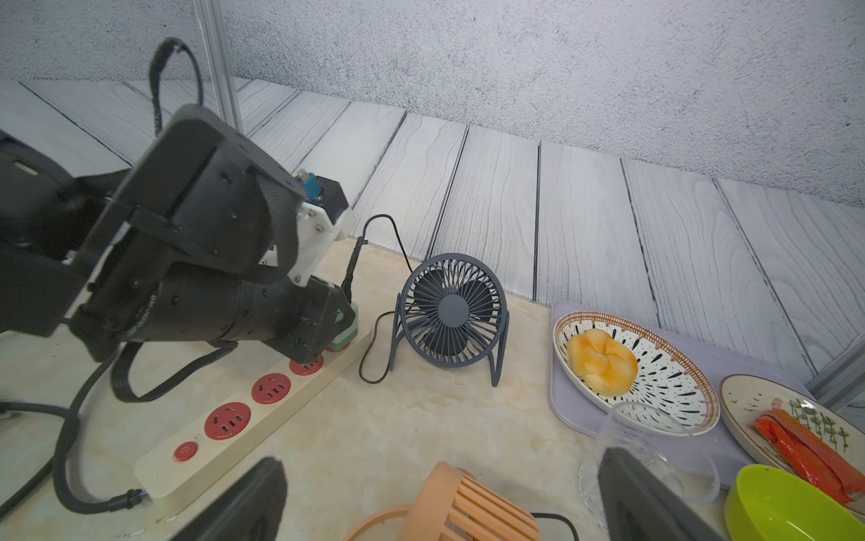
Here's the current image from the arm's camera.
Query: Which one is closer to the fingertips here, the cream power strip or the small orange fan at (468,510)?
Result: small orange fan
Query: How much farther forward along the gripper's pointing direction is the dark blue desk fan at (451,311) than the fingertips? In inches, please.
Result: 9.6
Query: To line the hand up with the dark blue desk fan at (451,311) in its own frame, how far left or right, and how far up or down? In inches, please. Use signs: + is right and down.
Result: [+1.0, +3.7]
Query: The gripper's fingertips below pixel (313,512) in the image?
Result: no
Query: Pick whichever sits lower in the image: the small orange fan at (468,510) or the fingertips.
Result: the small orange fan at (468,510)
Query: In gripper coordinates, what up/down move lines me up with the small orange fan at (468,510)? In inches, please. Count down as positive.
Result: +3.0
